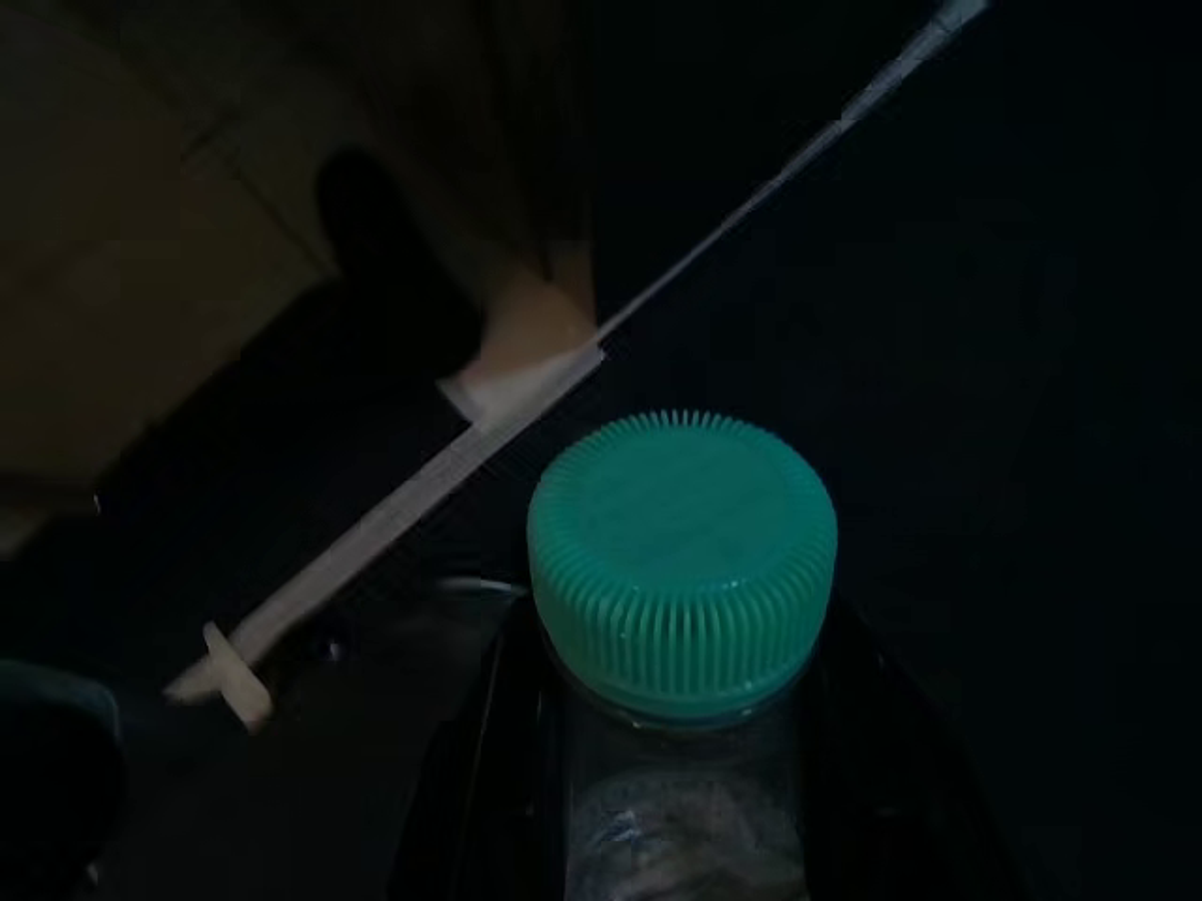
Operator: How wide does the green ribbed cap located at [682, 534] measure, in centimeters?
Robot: My estimate is 2.8 centimeters.
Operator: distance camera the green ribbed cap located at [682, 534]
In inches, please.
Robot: The green ribbed cap located at [682, 534] sits about 2.8 inches away.
